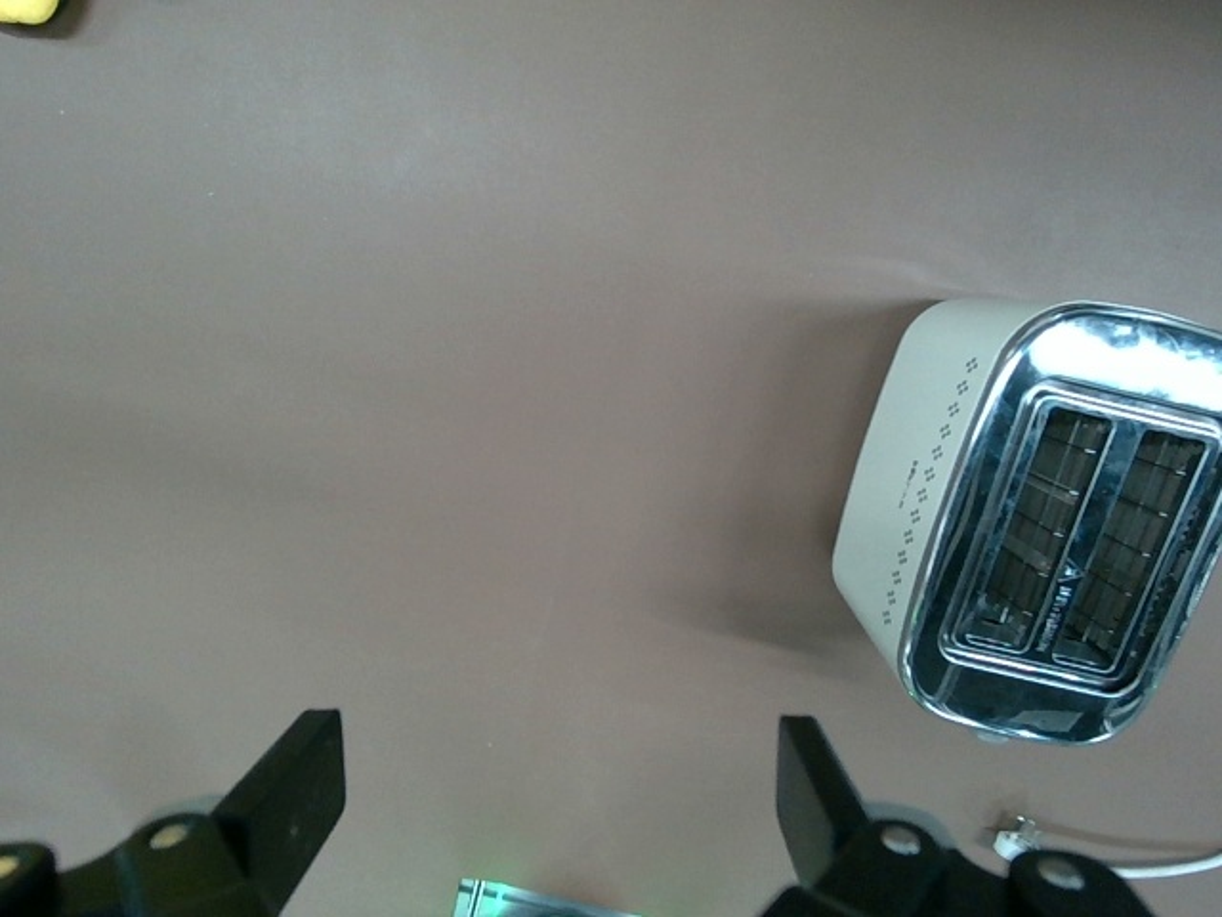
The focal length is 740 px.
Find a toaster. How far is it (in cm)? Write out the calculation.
Pixel: (1024, 558)
Edges: (979, 728), (1091, 302)
Size in pixels = sqrt((1091 - 979)^2 + (728 - 302)^2) = 440 px
Physical size: about 24.6 cm
Distance = focal length * physical size / size in pixels = 740 * 24.6 / 440 = 41.4 cm
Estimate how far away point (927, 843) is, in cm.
10.3
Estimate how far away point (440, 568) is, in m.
0.605
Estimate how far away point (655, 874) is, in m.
0.665
